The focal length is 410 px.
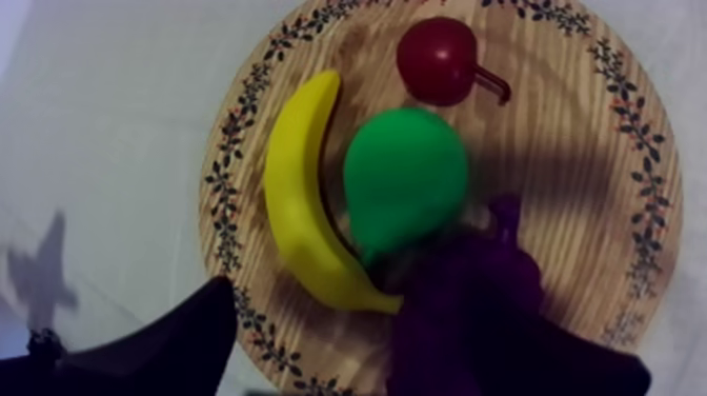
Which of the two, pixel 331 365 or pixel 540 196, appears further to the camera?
pixel 331 365

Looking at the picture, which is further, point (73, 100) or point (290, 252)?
point (73, 100)

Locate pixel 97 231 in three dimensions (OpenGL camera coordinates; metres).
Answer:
(-0.259, -0.030, -0.334)

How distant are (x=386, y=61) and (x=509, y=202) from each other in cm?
12.4

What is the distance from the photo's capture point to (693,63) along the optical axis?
19.7 cm

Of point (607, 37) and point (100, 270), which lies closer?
point (607, 37)

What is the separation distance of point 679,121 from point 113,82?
1.582ft

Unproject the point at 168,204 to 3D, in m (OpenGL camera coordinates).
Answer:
(-0.161, -0.004, -0.308)

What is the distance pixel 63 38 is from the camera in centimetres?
39.6

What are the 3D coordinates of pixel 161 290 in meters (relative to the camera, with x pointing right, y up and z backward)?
(-0.168, -0.074, -0.301)

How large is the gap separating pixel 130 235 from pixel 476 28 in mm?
321

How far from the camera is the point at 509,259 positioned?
0.613ft

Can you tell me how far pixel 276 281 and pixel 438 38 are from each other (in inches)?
7.03

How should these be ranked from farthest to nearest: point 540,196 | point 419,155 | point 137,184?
point 137,184 → point 540,196 → point 419,155

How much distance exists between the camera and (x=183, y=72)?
12.50 inches

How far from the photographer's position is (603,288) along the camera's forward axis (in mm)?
197

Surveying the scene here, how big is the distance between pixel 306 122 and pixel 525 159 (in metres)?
0.13

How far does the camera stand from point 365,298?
0.751 ft

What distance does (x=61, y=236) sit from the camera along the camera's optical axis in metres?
0.35

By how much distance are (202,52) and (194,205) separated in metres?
0.13

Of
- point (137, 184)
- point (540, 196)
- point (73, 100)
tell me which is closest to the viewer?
point (540, 196)

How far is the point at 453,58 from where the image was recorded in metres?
0.20

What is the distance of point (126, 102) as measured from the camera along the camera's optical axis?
1.104 ft
